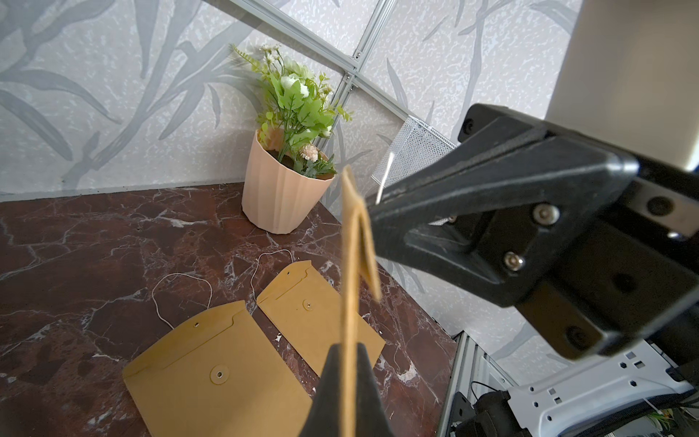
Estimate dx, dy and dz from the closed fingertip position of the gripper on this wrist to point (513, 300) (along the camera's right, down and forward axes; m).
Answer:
(0.072, -0.017, 0.011)

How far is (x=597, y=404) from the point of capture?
1.049 ft

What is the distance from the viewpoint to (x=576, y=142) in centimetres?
8.5

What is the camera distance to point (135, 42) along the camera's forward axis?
0.392m

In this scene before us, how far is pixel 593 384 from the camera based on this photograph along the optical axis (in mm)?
324

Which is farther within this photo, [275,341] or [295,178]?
[295,178]

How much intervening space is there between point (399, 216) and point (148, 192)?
0.607m

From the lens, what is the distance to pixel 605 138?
9.7cm

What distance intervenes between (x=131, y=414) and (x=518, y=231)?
418mm

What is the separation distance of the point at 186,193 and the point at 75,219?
187mm

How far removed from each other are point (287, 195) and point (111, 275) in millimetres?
305

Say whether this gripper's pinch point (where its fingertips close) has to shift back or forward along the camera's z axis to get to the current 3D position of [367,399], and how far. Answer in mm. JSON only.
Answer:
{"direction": "back", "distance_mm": 29}

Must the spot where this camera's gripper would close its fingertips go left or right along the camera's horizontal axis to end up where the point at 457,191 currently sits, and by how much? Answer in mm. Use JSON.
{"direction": "right", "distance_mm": 35}

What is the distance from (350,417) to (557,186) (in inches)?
3.49

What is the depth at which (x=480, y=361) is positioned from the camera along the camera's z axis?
26.33 inches

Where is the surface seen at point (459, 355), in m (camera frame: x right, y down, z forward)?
(0.291, 0.340, 0.640)

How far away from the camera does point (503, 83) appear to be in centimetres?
59.6

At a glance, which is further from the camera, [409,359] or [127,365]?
[409,359]

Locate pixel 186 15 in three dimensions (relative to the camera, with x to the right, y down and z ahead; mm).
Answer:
(-276, -322, 416)

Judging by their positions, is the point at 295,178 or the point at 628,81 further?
the point at 295,178

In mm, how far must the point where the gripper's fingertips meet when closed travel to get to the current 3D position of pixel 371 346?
472

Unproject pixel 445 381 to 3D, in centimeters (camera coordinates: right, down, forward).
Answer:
(22.3, 35.1, 55.9)

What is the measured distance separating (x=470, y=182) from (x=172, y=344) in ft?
1.331

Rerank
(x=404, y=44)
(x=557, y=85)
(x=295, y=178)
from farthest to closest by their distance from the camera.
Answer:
(x=404, y=44), (x=295, y=178), (x=557, y=85)

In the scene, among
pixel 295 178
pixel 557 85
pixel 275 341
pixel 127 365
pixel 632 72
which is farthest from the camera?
pixel 295 178

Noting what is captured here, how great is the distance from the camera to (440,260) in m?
0.095

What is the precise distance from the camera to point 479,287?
0.102 meters
